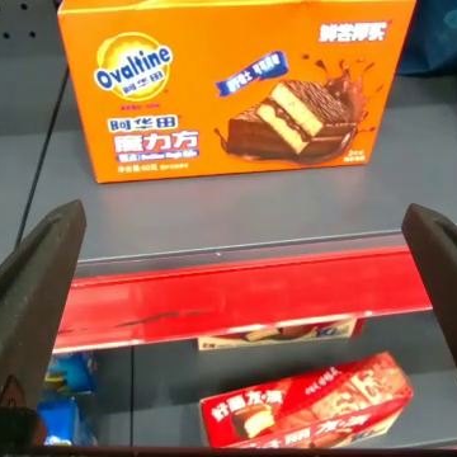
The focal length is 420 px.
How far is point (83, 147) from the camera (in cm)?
29.3
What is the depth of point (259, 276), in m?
0.22
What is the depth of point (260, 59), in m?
0.23
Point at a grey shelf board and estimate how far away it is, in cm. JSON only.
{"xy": [184, 375], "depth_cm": 61.5}
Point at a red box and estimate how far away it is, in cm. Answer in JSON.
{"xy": [325, 408], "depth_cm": 47.4}
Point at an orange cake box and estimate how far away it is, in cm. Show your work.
Pixel: (229, 86)
Edges: (75, 91), (387, 91)
Span in pixels = 387 - 75 = 312 px
True span ≈ 18.0 cm
Depth = focal length × true span / span in pixels = 420 × 18.0 / 312 = 24.2 cm
